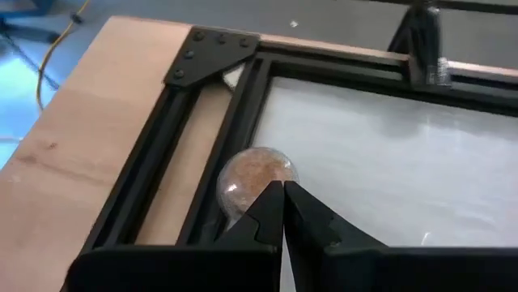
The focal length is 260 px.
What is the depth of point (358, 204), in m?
0.173
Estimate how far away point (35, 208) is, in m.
0.170
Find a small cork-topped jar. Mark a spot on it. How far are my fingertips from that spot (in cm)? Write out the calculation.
Where the fingertips would meet: pixel (284, 194), depth ≈ 11.0 cm
Small cork-topped jar: pixel (260, 165), depth ≈ 12.2 cm
Ahead = object depth − fingertip depth = 12.2 − 11.0 = 1.2 cm
Right of the fingertips ≈ -1.0 cm
Down from the fingertips ≈ -1.1 cm
Distance = √(ahead² + right² + down²) = √(1.2² + (-1.0)² + (-1.1)²) = 1.9 cm
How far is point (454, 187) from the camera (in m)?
0.171
